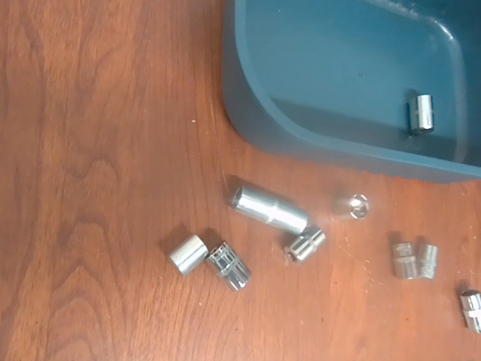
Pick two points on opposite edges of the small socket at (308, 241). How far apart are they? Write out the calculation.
Real size ≈ 2.7 cm
Endpoints: (290, 258), (321, 230)
Apparent size = √((321 - 290)² + (258 - 230)²) = 42 px
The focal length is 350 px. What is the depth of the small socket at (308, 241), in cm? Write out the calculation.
Distance = focal length · real size / apparent size = 350 · 2.7 / 42 = 22.5 cm
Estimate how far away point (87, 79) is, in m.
0.203
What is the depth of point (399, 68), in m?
0.294
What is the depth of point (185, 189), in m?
0.217
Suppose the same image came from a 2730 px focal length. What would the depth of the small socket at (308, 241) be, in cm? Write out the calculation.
Distance = focal length · real size / apparent size = 2730 · 2.7 / 42 = 175.5 cm
